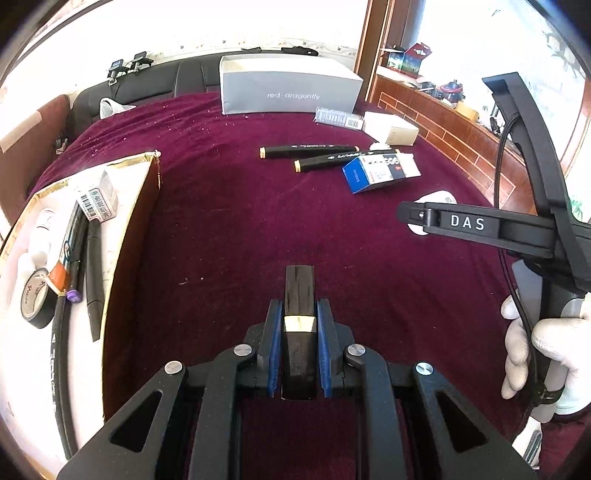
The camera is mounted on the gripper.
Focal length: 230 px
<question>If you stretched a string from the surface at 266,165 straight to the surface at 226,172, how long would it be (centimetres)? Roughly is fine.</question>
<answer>around 5 cm</answer>
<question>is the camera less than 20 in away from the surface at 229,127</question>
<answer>yes</answer>
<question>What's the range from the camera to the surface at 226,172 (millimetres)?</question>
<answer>around 245 mm</answer>
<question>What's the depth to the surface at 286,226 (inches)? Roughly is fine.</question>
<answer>around 8 in</answer>
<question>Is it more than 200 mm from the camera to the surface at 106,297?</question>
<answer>no</answer>
